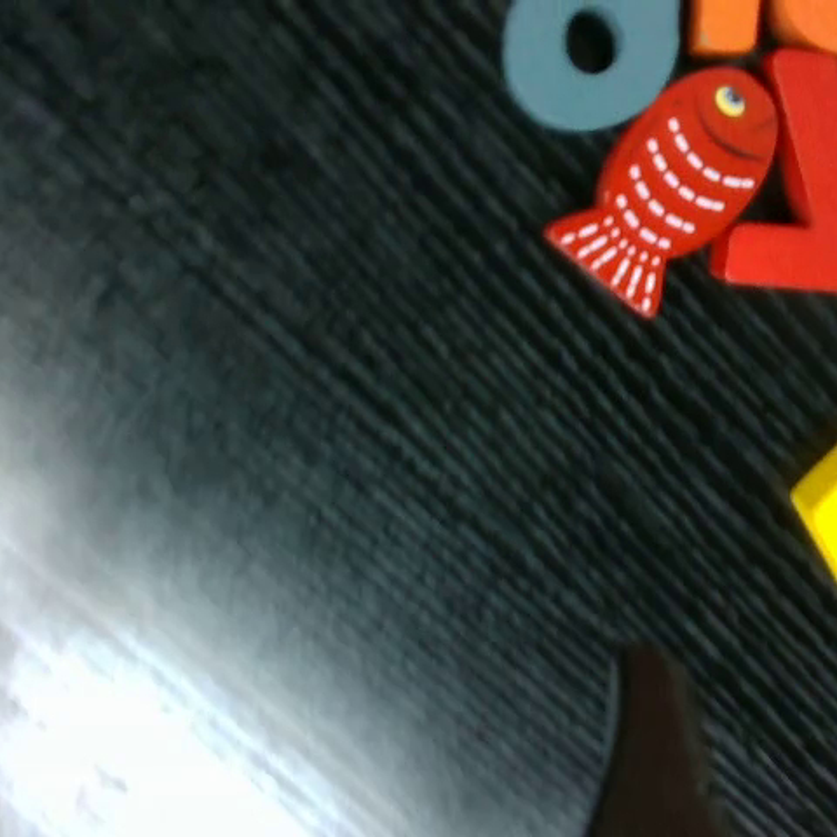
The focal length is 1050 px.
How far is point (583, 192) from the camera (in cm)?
18.7
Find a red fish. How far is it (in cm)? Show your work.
Location: (687, 166)
Edge pixels: (596, 278), (756, 83)
Size in the image = sqrt((756 - 596)^2 + (278 - 83)^2) = 252 px
True size: about 4.0 cm
Distance = focal length * true size / size in the image = 1050 * 4.0 / 252 = 16.7 cm
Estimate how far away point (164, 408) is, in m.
0.193
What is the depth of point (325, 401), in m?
0.193
